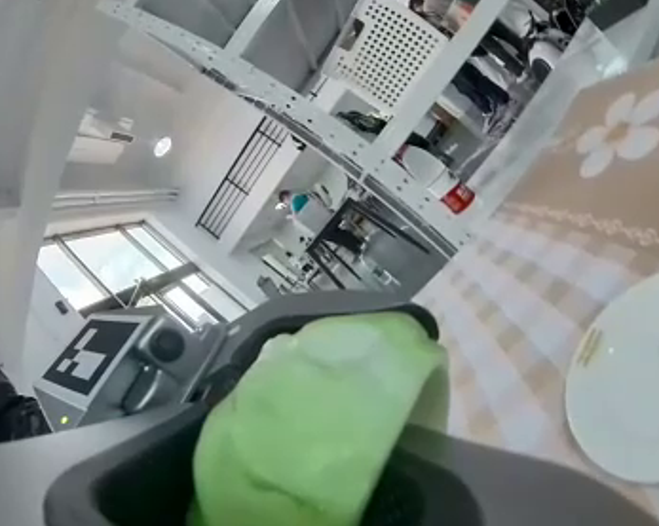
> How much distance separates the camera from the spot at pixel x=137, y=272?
4.58 metres.
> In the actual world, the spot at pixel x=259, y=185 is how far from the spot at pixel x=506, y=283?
6.42 metres.
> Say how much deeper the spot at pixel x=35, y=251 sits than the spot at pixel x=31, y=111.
0.41 metres.
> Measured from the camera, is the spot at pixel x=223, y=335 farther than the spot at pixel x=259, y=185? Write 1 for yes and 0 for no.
0
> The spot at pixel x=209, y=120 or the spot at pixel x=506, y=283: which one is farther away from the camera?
The spot at pixel x=209, y=120.
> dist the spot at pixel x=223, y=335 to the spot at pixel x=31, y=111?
2.12 metres.
